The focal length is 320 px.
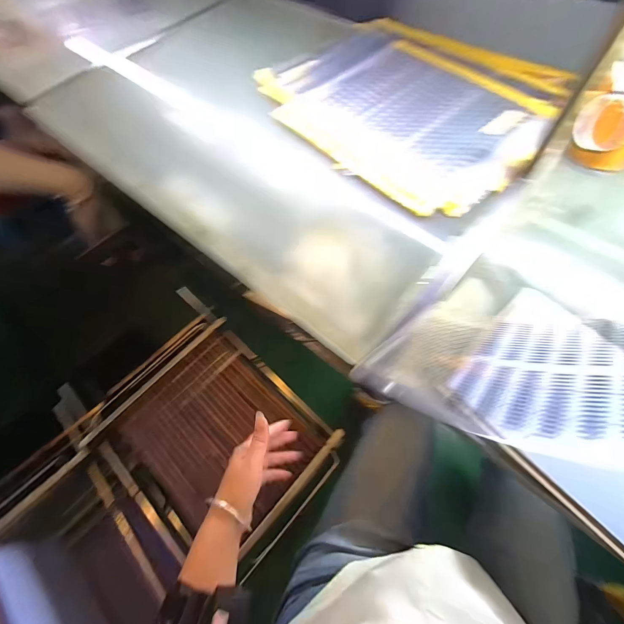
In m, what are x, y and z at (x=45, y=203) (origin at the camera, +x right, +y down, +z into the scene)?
(-0.914, -0.372, 1.085)

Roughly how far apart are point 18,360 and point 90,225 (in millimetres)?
541

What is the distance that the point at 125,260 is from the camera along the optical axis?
4.180 feet

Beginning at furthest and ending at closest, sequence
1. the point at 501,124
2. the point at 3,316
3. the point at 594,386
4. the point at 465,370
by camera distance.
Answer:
the point at 3,316
the point at 501,124
the point at 465,370
the point at 594,386

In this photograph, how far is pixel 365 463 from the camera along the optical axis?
0.50 metres

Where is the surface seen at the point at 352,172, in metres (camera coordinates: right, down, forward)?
(0.078, -0.271, 0.618)

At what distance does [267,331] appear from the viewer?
101.4cm

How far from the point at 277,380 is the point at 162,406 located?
27.2cm

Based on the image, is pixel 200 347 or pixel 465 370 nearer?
pixel 465 370

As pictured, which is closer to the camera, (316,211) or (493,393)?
(493,393)

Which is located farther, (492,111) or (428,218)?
(492,111)

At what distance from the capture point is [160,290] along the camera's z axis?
4.412ft

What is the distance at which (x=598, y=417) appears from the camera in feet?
0.78

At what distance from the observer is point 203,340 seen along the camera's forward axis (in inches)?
32.12

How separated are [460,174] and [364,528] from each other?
2.003 feet

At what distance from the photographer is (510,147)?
1.889 feet

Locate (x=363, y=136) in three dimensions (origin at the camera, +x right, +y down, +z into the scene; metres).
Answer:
(0.104, -0.358, 0.645)

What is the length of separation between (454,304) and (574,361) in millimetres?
184

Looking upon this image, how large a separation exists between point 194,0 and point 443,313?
1.60 m

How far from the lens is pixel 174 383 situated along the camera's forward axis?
762 millimetres

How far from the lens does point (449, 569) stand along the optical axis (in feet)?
1.19

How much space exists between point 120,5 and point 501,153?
5.118 ft

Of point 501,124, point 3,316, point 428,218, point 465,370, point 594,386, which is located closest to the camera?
point 594,386
